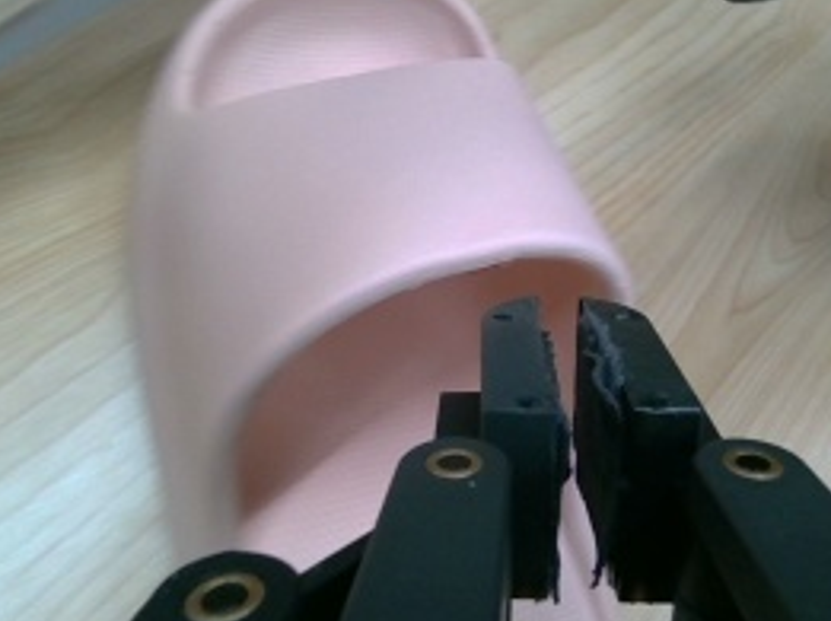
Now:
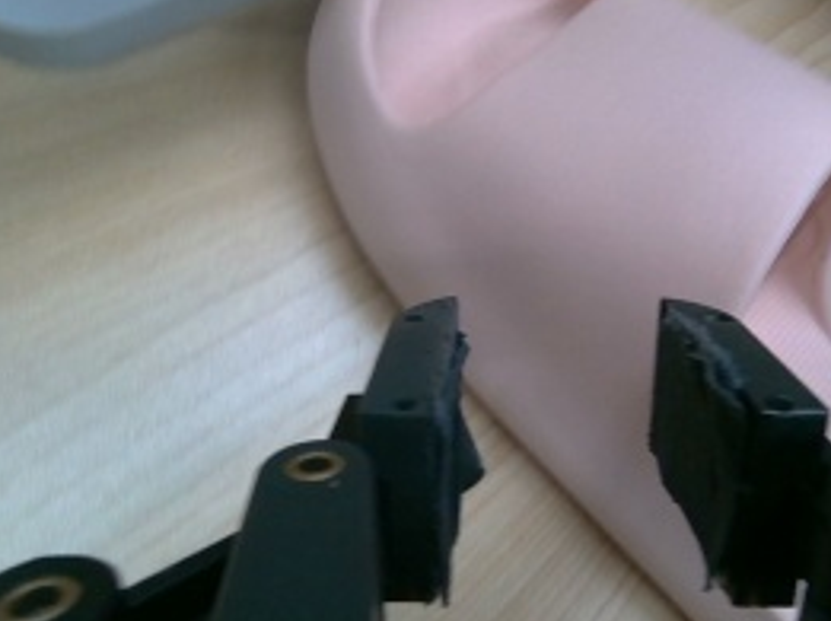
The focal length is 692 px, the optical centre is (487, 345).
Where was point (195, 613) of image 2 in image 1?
on the gripper
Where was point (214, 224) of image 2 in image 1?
out of view
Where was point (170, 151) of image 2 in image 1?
out of view
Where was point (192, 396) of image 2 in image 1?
out of view
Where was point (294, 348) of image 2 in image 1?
[39, 457]
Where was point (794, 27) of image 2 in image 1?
[631, 8]
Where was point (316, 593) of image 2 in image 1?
on the gripper
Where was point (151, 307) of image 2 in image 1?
out of view
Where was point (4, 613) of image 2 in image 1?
on the gripper
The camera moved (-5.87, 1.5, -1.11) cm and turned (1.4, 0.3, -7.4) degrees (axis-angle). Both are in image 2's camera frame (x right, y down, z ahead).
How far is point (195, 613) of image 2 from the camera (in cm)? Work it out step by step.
In image 1: it moves with the camera, so can't triangulate
Depth by eye ≈ 6.8 cm
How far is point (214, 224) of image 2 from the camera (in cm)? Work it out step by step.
In image 1: out of view, so can't triangulate
Depth by eye ≈ 17.0 cm
